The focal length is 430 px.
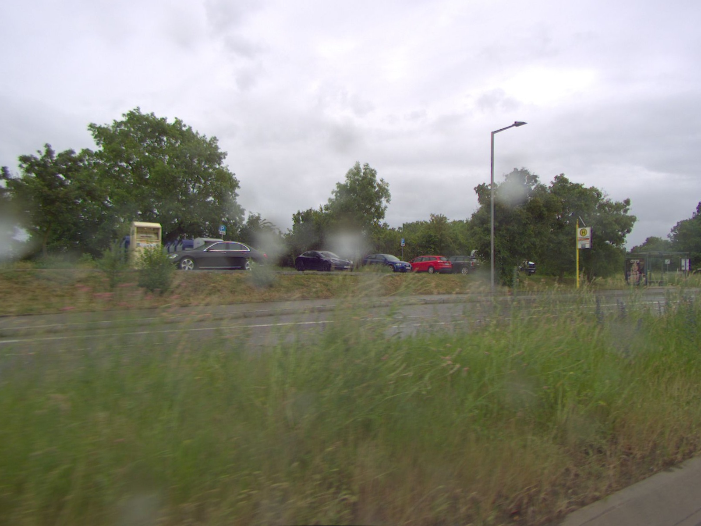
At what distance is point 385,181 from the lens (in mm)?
29968

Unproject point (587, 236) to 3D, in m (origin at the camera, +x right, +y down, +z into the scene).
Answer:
(14.92, -1.61, 27.95)

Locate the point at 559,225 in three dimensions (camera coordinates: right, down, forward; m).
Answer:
(13.36, -2.30, 28.27)

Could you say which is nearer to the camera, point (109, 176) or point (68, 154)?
point (68, 154)

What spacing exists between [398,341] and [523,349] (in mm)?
1229

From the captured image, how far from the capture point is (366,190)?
97.6 feet

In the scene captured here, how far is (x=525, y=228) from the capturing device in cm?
2413

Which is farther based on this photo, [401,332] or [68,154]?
[68,154]

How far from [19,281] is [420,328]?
11.7 m

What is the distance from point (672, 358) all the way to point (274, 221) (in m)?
28.2

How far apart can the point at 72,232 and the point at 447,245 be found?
31500mm

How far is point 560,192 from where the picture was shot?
2804 cm

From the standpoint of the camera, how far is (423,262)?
3542 centimetres

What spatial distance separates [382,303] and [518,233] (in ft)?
72.6

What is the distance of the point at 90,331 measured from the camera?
8559mm

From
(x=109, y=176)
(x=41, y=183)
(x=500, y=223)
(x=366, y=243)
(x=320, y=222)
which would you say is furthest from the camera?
(x=366, y=243)

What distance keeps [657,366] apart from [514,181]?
22.3m

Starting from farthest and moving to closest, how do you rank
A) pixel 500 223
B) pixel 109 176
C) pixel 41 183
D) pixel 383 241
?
pixel 383 241, pixel 109 176, pixel 500 223, pixel 41 183

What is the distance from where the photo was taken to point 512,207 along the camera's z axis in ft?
77.9

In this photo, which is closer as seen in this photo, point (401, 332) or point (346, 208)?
point (401, 332)

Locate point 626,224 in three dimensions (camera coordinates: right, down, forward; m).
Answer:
(17.43, -2.32, 28.20)

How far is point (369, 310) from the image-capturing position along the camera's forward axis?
3.90m

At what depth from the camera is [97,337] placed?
775cm
